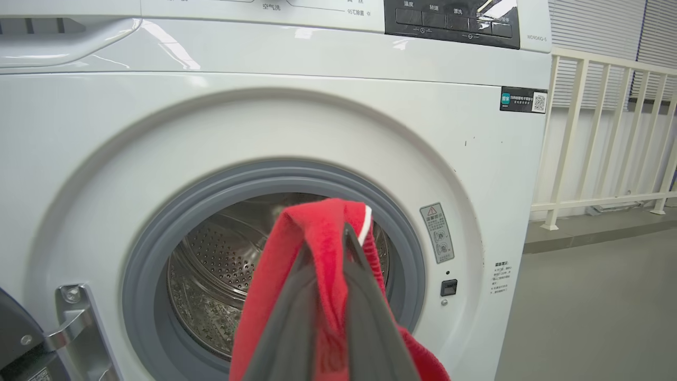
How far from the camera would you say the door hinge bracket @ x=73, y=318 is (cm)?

about 22.5 cm

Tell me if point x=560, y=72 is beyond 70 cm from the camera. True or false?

true

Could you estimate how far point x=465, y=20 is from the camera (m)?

about 0.244 m

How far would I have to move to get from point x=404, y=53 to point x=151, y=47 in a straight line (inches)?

about 8.3 in

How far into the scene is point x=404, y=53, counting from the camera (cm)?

about 23.8 cm

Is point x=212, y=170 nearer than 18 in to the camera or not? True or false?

true

